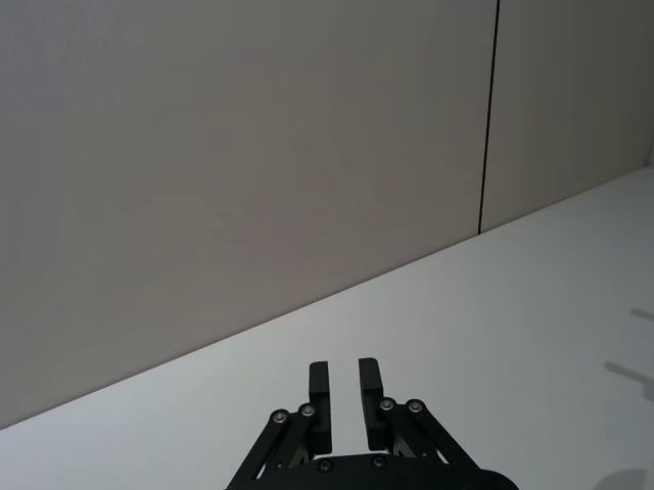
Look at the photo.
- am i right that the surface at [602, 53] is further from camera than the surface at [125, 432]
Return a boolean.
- True
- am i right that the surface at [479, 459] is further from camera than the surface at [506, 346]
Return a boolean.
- False
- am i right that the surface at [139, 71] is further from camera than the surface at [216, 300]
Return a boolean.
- False
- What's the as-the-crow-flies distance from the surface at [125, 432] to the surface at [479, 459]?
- 9.7 inches
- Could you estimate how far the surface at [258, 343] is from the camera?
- 14.4 inches
